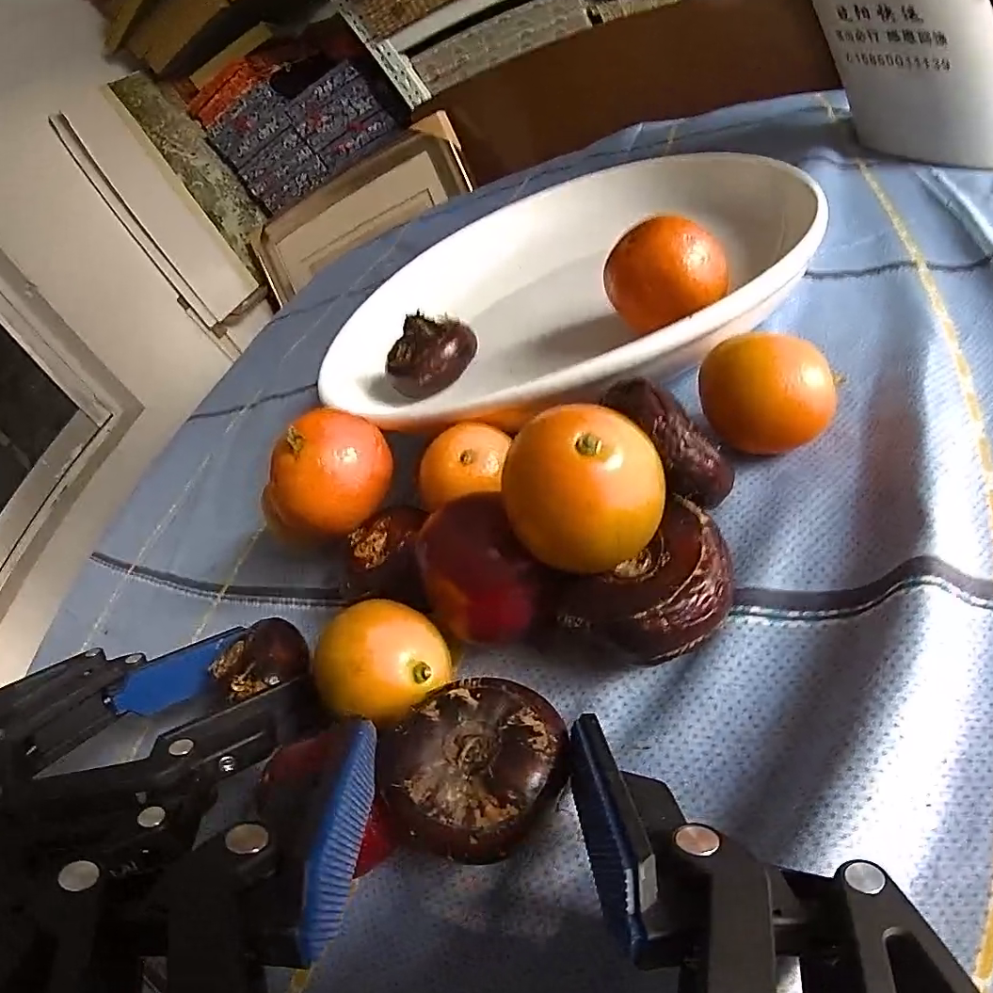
1. depth check: the brown fruit seen at x=468, y=768 vs the white plate, which is farther
white plate
2. How much jaw opening does the big mandarin seen at x=583, y=480 require? Give it in millimetres. Just the number.
35
3. Find the distance between the blue checked cloth and the camera. Give it in millimetres. Just the number.
88
4. How wide is the brown fruit seen at x=468, y=768 where the fingers would close on it? Give it in millimetres. Just the number.
43
5. How far from the camera would you say the big mandarin seen at x=583, y=480 is? Give it in millimetres. Just the number.
112
